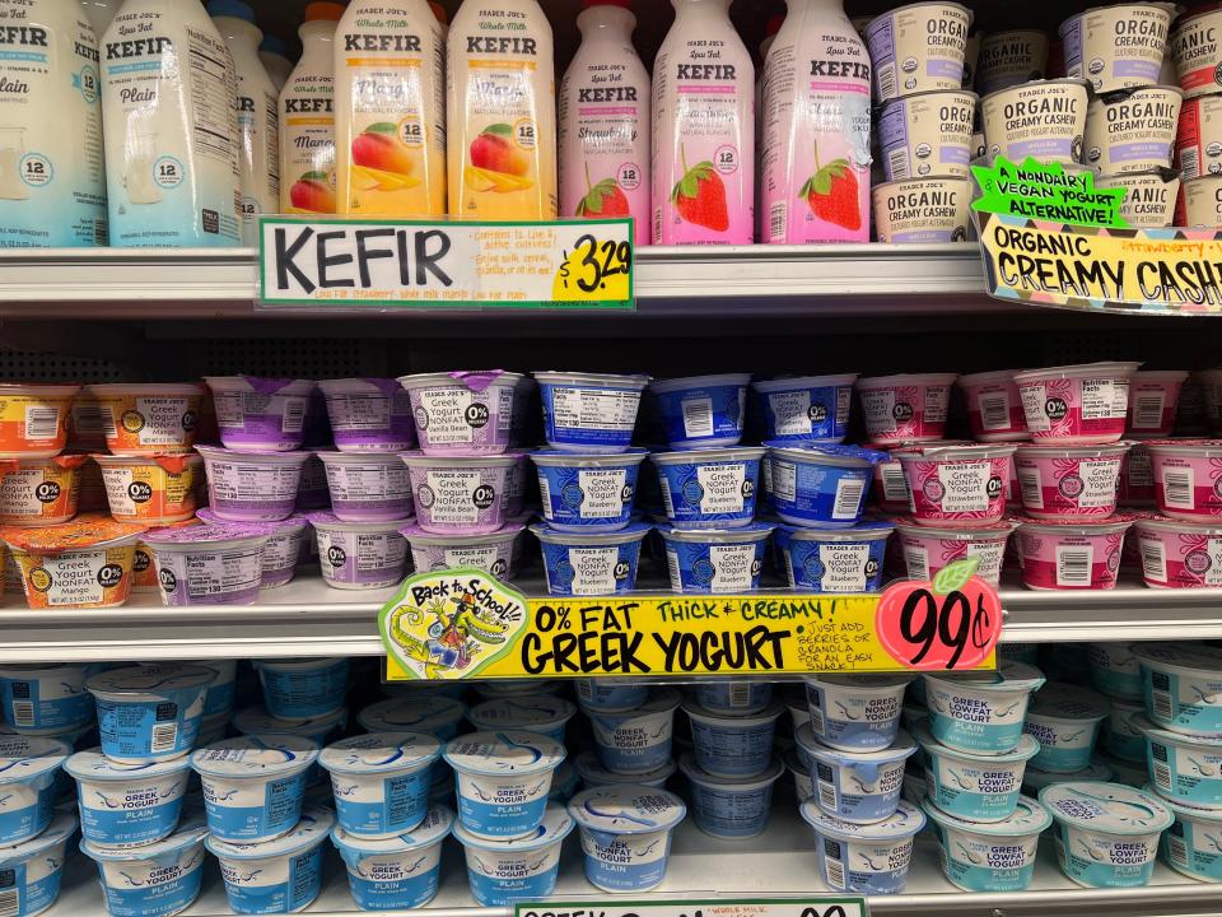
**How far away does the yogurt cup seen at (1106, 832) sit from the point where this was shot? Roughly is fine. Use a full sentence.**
The yogurt cup seen at (1106, 832) sits 64 cm from the camera.

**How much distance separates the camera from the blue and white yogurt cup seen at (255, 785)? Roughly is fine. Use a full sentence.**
Looking through the camera, the blue and white yogurt cup seen at (255, 785) is about 63 cm away.

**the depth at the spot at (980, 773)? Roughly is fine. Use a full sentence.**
Looking through the camera, the spot at (980, 773) is about 66 cm away.

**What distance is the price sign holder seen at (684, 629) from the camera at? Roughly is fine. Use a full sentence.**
The camera sees the price sign holder seen at (684, 629) at a depth of 59 cm.

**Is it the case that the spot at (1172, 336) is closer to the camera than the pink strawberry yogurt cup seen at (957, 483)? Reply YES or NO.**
NO.

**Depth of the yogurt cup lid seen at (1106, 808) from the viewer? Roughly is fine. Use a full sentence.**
The depth at the yogurt cup lid seen at (1106, 808) is 67 cm.

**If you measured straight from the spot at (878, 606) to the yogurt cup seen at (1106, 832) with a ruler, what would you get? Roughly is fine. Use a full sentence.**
In the real scene, the spot at (878, 606) and the yogurt cup seen at (1106, 832) are separated by 26 cm, point to point.

